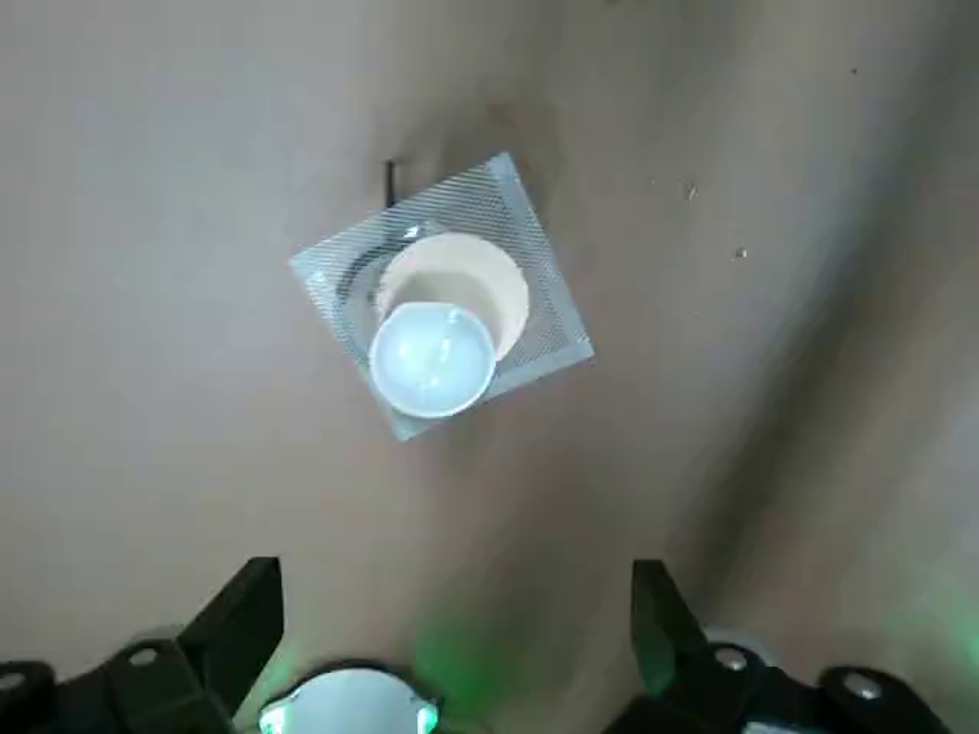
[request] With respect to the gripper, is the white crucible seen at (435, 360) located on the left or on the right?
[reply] left
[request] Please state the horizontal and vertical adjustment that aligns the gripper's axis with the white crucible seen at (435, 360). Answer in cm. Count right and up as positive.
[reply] (-2.5, 3.8)
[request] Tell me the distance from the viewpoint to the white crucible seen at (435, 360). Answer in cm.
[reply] 31.8
